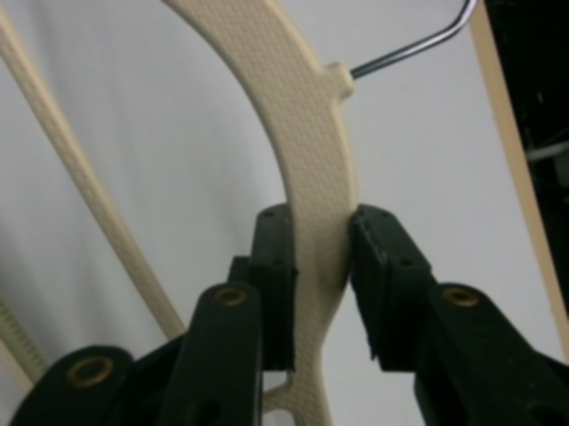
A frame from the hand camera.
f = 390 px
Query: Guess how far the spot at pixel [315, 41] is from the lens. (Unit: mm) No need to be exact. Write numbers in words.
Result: two hundred sixty-two millimetres
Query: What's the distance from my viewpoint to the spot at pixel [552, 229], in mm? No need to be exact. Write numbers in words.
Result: nine hundred thirty millimetres
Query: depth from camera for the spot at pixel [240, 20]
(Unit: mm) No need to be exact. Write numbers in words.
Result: seventy-nine millimetres
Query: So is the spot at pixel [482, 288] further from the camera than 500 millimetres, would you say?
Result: nope
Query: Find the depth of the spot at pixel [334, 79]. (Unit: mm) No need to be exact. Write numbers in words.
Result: eighty-one millimetres
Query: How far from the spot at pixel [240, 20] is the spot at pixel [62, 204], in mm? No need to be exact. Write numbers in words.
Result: one hundred twenty millimetres
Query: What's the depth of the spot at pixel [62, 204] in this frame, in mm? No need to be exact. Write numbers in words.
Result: one hundred fifty-eight millimetres
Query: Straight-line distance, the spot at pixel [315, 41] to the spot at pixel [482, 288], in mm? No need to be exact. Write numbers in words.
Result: two hundred thirty-eight millimetres
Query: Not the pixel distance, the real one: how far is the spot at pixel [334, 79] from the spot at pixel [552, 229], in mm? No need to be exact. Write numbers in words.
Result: one thousand sixty-seven millimetres
